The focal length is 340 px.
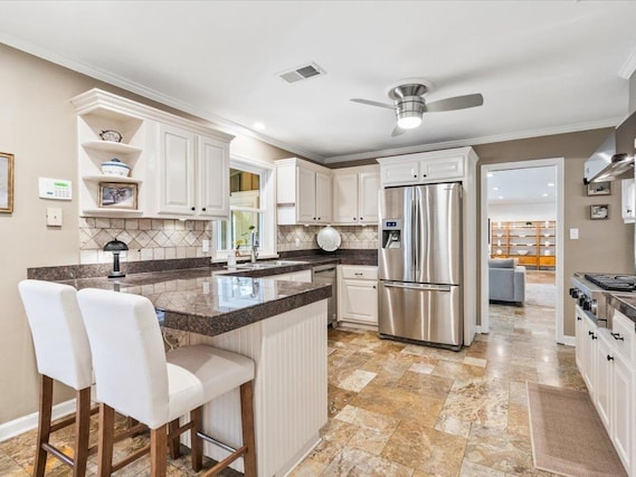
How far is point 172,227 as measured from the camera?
3114 mm

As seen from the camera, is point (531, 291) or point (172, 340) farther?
point (531, 291)

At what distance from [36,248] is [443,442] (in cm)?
286

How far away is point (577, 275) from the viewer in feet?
8.74

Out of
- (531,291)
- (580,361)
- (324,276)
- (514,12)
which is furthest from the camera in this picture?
(531,291)

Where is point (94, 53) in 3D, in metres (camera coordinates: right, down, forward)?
(-1.50, -1.25, 2.34)

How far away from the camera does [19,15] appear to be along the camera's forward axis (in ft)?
6.44

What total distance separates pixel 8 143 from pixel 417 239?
3.49 m

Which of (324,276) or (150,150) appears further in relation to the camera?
(324,276)

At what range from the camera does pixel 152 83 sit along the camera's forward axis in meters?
2.77

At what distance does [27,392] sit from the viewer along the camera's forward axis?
227 centimetres

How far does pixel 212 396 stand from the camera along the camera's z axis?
140 centimetres

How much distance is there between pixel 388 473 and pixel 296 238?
3312mm

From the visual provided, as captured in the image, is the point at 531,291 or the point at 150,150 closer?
the point at 150,150

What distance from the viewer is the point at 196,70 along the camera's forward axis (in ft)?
8.43

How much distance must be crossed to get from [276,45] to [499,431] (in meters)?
2.86

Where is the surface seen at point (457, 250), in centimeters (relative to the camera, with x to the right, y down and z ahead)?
(151, 13, 360)

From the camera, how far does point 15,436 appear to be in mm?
2187

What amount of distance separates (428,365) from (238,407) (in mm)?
2163

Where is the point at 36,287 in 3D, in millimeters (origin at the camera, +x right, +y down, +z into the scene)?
(-1251, 219, 1560)

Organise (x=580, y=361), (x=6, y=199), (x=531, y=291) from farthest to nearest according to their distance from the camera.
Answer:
(x=531, y=291)
(x=580, y=361)
(x=6, y=199)

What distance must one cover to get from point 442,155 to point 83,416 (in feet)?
12.3

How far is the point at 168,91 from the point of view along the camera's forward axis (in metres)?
2.91
